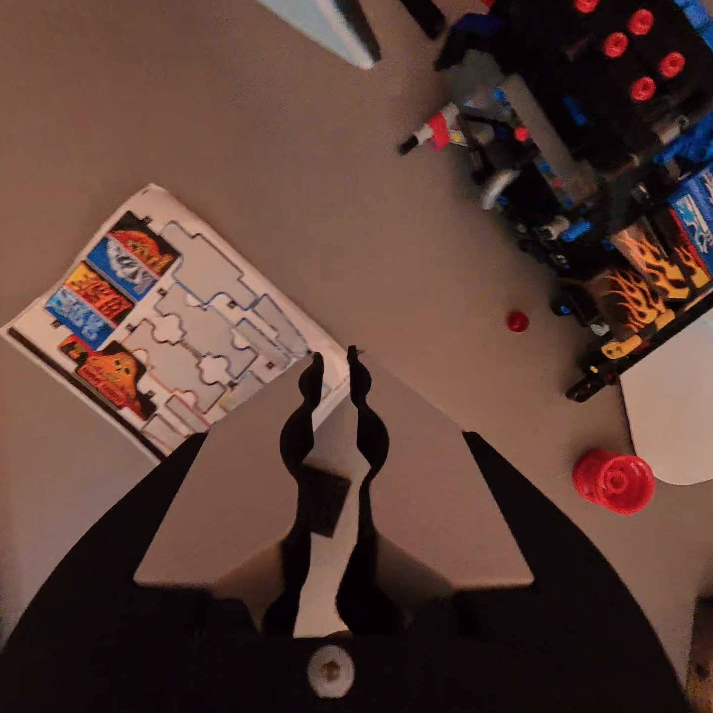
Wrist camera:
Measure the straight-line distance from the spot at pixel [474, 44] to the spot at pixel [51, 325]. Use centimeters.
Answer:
22.7 centimeters
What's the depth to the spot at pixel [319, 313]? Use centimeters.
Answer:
21.3 centimeters
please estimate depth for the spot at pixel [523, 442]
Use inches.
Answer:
8.8 inches
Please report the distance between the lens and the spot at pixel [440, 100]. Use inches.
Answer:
9.0 inches
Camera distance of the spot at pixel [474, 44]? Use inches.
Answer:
6.9 inches
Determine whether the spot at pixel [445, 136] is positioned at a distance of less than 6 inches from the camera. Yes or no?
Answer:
no
